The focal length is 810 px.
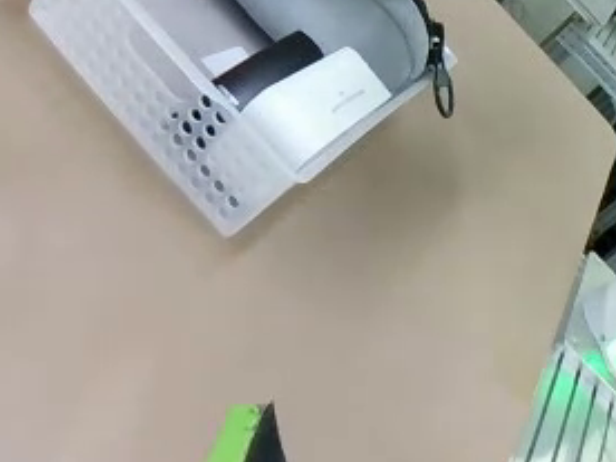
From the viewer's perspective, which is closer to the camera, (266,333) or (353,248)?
(266,333)

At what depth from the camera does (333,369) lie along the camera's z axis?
475 millimetres

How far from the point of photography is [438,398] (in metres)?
0.512

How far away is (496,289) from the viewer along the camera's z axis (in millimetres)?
628

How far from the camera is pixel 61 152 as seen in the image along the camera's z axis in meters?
0.443

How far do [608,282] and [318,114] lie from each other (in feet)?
2.082

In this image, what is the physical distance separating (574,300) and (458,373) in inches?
17.82

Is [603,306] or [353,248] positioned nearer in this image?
[353,248]

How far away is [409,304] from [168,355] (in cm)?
20.3

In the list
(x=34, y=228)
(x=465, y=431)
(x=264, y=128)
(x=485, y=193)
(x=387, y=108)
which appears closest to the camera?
(x=34, y=228)

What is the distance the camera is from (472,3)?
983mm

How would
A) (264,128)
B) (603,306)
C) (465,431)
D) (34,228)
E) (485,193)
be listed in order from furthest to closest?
(603,306) > (485,193) > (465,431) > (264,128) > (34,228)

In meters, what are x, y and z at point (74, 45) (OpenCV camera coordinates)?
(-0.145, -0.110, 0.474)

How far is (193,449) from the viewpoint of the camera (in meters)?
0.385

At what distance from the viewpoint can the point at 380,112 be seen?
553 millimetres

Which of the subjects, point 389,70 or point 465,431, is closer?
point 465,431

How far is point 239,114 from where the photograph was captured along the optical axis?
1.408 ft

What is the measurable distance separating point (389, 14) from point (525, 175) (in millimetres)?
262

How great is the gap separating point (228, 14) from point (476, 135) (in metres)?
0.277

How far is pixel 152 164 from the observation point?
48.3 cm

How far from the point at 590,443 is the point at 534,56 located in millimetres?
500

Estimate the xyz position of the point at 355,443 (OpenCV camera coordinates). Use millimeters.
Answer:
(25, 121, 450)

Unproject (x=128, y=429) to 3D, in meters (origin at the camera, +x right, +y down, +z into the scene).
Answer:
(-0.086, 0.094, 0.371)
